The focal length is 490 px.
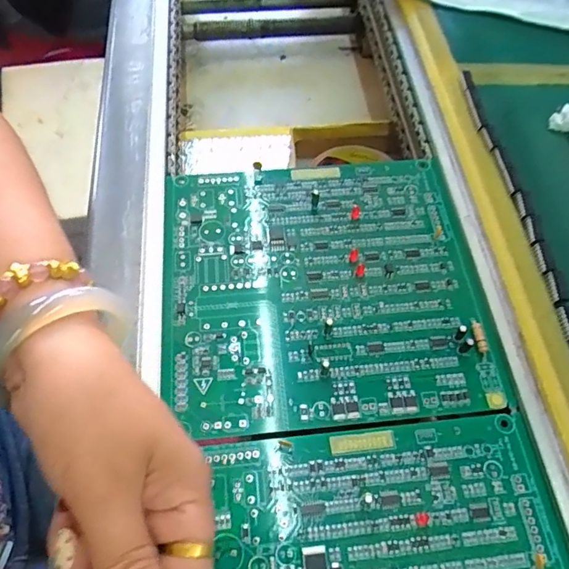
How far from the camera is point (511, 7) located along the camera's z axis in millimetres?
406

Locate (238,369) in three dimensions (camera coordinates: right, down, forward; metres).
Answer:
(-0.026, 0.047, 0.273)

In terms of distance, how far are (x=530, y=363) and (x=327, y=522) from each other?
13.7 cm

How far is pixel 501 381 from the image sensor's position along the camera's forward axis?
0.887 feet

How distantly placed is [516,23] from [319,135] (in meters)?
0.173

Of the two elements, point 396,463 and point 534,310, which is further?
point 534,310

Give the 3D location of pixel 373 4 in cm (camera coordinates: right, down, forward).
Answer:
(8.3, -26.0, 45.7)

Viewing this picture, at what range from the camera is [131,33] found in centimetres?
41.0

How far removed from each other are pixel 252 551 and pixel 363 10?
19.25 inches

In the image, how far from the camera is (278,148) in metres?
0.490

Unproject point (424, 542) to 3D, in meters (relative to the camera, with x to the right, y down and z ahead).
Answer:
(0.066, 0.121, 0.232)

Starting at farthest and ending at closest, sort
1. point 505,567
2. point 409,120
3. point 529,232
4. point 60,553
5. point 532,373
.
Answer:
1. point 409,120
2. point 529,232
3. point 532,373
4. point 505,567
5. point 60,553

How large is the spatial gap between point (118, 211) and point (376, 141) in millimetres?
235

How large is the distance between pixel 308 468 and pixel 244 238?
145mm

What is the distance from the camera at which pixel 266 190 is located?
13.16 inches

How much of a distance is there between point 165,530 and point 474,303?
20.6 centimetres

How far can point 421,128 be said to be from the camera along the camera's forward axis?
36.5 cm

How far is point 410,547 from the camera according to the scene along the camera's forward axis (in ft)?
0.758

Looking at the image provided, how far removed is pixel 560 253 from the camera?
0.952ft

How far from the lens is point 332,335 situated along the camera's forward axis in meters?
0.283

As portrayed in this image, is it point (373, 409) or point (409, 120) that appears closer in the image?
point (373, 409)

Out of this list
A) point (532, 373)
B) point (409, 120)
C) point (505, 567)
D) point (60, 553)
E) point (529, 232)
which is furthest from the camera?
point (409, 120)
